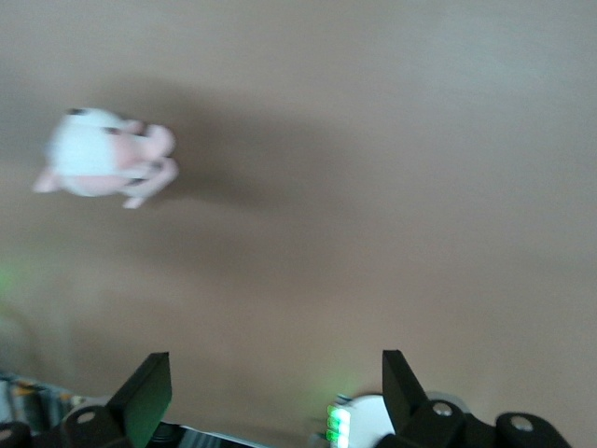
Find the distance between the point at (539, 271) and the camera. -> The depth is 55.4cm.
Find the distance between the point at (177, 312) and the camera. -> The depth is 71.5cm.
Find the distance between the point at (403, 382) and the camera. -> The depth is 12.1cm.
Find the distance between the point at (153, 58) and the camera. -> The depth is 54.3cm.
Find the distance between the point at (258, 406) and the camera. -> The depth is 77.0cm.
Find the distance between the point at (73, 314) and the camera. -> The depth is 77.0cm.
